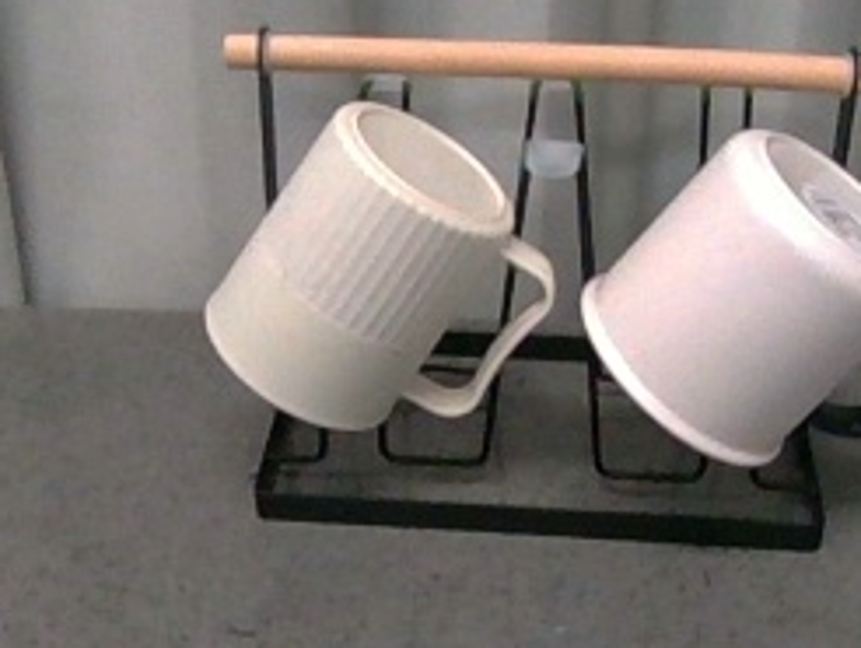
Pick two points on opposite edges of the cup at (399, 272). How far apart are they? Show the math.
Physical size ≈ 11.5 cm
Opposite edges: (302, 419), (475, 160)
Size in pixels = √((475 - 302)² + (419 - 160)²) = 311 px
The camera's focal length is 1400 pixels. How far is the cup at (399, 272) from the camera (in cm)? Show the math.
Distance from the camera = focal length × physical size / size in pixels = 1400 × 11.5 / 311 = 51.8 cm
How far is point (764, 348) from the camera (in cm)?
47.1
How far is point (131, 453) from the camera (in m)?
0.597
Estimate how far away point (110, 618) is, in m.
0.511
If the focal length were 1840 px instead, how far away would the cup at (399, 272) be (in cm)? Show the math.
Distance from the camera = focal length × physical size / size in pixels = 1840 × 11.5 / 311 = 68.0 cm
